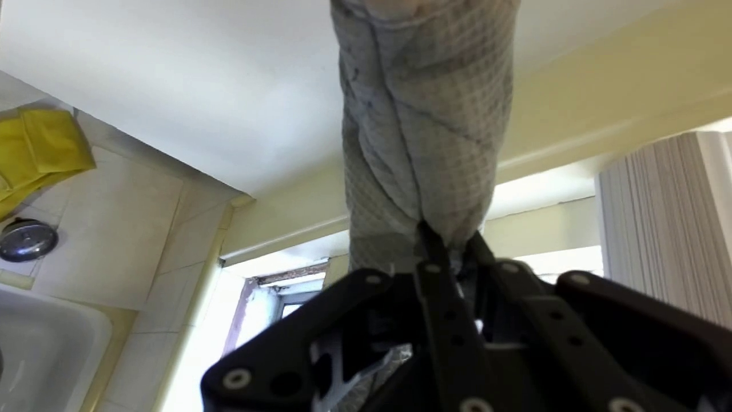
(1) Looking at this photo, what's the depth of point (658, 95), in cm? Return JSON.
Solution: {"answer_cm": 24.5}
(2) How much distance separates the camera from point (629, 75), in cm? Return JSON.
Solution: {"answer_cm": 26.4}
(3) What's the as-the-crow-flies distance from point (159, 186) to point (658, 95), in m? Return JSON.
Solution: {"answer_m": 0.864}
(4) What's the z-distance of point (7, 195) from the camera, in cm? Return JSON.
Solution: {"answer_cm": 67.0}
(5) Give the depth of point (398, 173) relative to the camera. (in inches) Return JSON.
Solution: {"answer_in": 6.0}
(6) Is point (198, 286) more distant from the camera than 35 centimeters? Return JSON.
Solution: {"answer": true}
